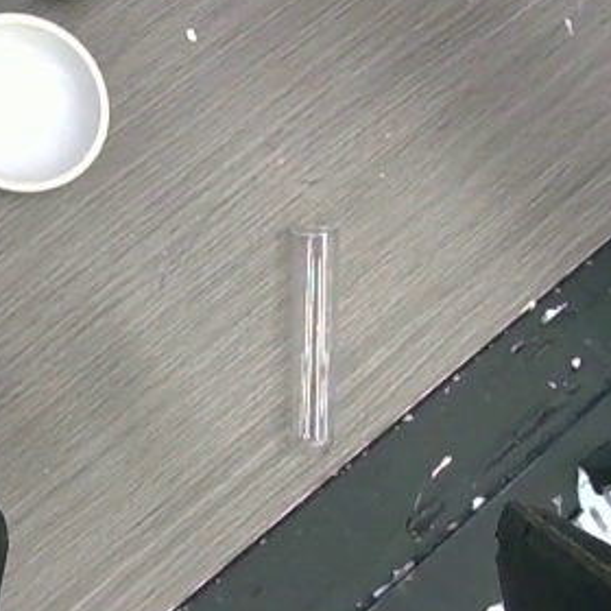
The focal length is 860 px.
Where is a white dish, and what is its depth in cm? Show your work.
Position in the image: (16, 99)
Edges: (18, 14), (18, 190)
Size in the image = 190 - 14 = 176 px
Physical size ~ 6.5 cm
Distance = focal length * physical size / size in the image = 860 * 6.5 / 176 = 31.8 cm
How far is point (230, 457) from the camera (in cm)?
37.8
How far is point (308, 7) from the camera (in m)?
0.371
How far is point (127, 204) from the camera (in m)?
0.356
